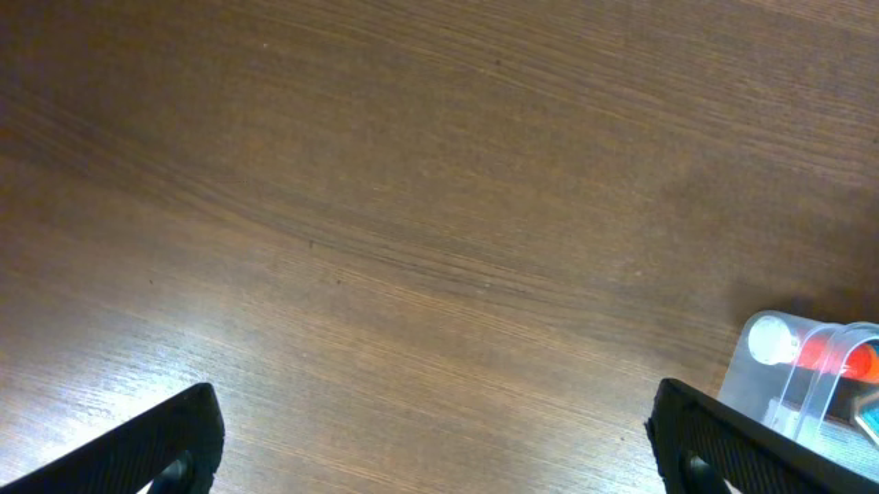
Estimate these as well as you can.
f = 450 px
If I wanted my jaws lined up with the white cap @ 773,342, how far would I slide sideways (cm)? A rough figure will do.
Right by 23 cm.
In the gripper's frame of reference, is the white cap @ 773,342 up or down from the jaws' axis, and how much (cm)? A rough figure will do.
Down by 12 cm.
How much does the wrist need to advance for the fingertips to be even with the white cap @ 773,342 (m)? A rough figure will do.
0.18 m.
